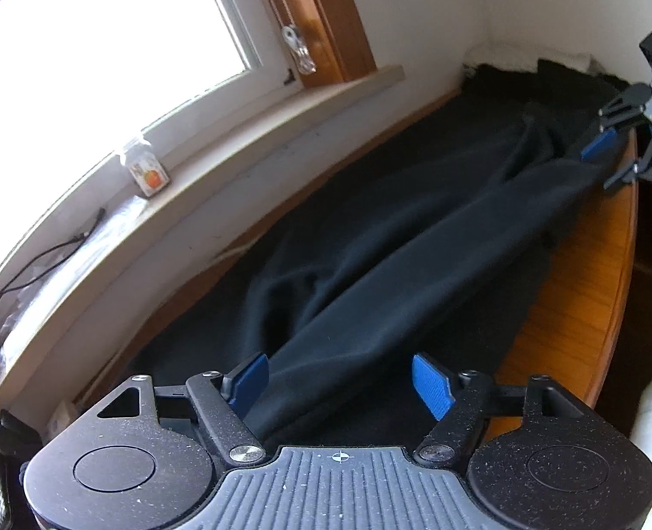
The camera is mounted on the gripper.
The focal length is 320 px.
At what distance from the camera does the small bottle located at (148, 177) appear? Approx. 33.3 cm.
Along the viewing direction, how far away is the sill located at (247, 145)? Approx. 34.6 cm.
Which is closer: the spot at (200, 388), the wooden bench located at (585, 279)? The spot at (200, 388).
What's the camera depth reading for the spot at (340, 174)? Approx. 41.7 cm.
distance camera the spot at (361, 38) Approx. 41.3 cm.
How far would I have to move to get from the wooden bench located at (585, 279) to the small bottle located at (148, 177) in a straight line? Approx. 45.6 cm.
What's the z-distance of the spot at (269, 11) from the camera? Approx. 39.8 cm.
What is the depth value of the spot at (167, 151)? Approx. 39.9 cm.
